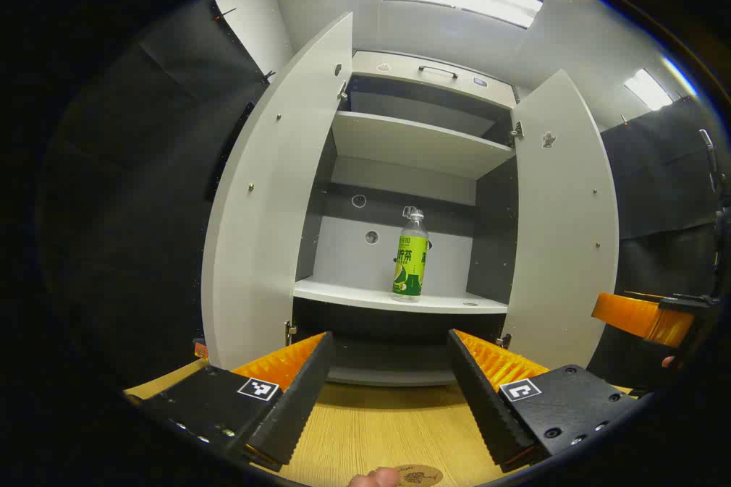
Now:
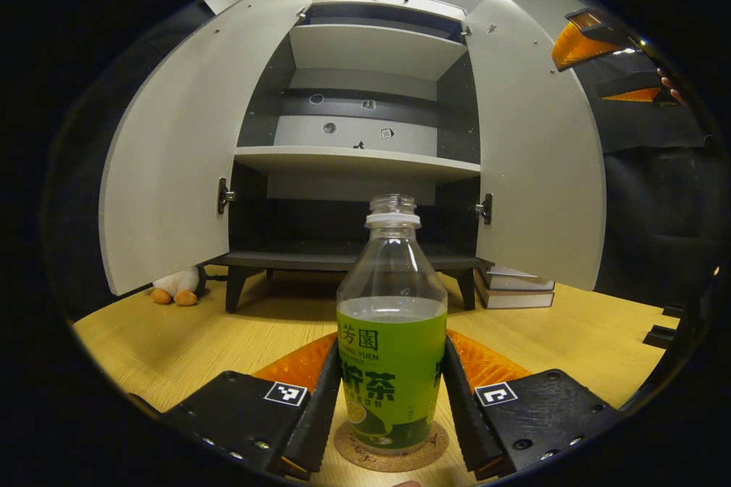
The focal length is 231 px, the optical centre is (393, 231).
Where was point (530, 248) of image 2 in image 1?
hidden
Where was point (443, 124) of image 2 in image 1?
[479, 232]
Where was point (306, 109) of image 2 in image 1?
[349, 212]
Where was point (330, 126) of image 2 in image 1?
[372, 235]
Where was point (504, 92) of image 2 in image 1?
[543, 238]
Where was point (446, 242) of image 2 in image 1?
hidden
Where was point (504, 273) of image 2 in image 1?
hidden
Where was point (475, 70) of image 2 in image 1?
[519, 193]
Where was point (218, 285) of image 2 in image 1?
hidden
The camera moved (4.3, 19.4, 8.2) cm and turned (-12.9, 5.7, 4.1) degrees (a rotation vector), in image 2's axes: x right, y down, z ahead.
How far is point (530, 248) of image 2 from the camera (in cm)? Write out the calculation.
Same point in image 1: hidden, so can't triangulate
Depth ≈ 28.2 cm
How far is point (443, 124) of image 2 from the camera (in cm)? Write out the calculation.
Same point in image 1: (479, 232)
Lens distortion: too large to triangulate
Depth ≈ 58.0 cm
